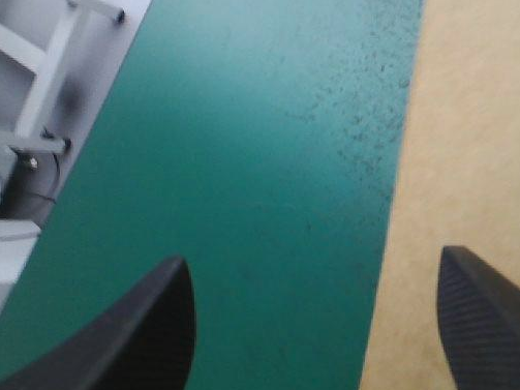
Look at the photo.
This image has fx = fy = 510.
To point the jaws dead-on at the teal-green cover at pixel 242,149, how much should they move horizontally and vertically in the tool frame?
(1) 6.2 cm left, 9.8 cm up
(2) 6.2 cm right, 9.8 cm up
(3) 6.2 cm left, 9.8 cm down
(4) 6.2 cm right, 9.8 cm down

(3) 6.2 cm left, 9.8 cm down

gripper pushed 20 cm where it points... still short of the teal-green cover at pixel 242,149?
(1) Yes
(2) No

(1) Yes

